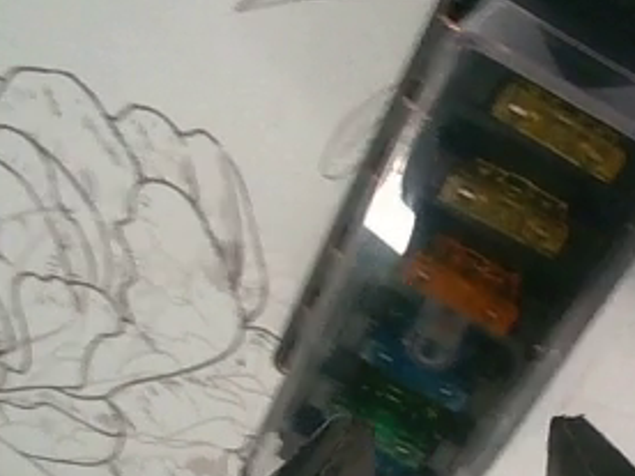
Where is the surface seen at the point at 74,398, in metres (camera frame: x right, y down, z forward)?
(-0.058, 0.040, 0.229)

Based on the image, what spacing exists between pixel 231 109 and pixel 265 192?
17mm

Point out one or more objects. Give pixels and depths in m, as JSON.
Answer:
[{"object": "fuse box", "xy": [502, 208], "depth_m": 0.129}]

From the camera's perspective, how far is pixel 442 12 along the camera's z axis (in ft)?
0.515

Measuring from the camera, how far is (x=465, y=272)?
13.6 centimetres

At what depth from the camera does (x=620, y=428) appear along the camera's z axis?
181 millimetres

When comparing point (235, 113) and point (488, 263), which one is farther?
point (235, 113)

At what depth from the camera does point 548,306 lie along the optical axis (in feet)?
0.445

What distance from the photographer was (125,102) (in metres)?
0.189

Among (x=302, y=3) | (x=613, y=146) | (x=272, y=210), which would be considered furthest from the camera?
(x=272, y=210)

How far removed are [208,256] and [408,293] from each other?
0.067m

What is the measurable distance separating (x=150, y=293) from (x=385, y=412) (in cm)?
7.5

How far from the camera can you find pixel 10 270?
218 mm

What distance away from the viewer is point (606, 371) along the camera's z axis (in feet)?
0.581

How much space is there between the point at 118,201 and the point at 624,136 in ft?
0.376

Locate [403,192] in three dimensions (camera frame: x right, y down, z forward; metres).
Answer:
(0.013, -0.007, 0.136)

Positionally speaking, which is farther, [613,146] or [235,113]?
[235,113]

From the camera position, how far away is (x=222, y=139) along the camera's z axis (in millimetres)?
185
